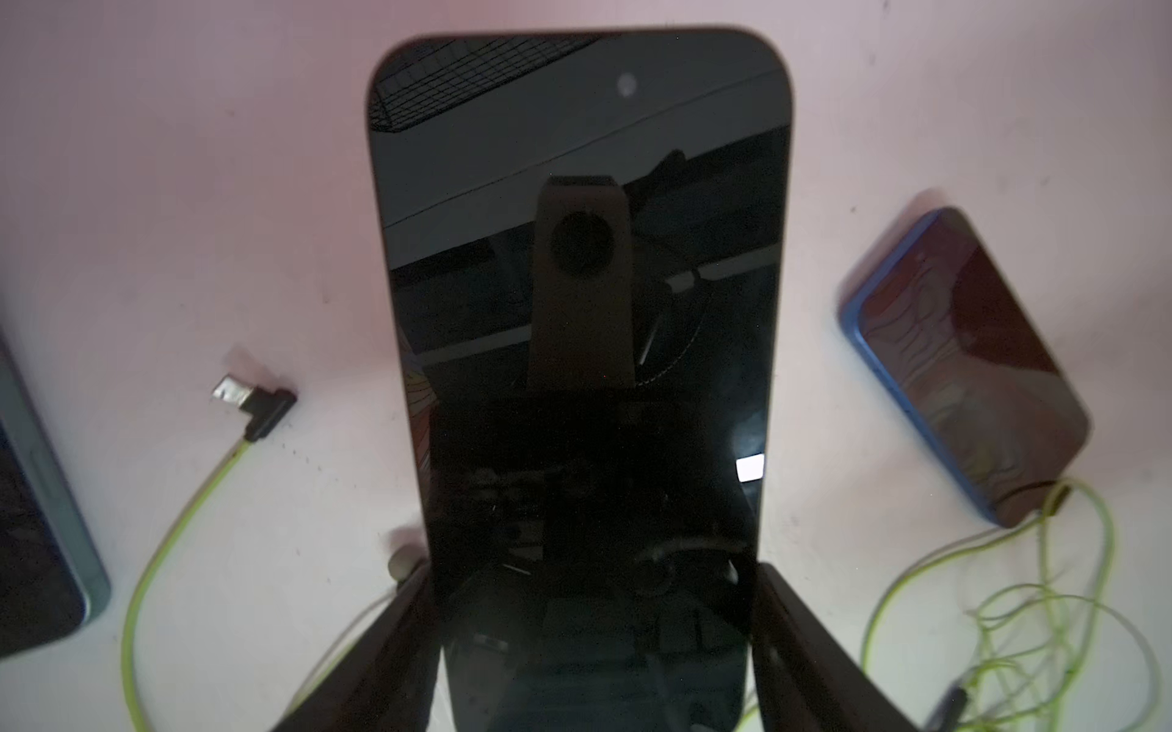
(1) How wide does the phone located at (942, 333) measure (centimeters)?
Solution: ~7.7 cm
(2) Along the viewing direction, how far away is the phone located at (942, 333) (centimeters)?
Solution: ~18.7 cm
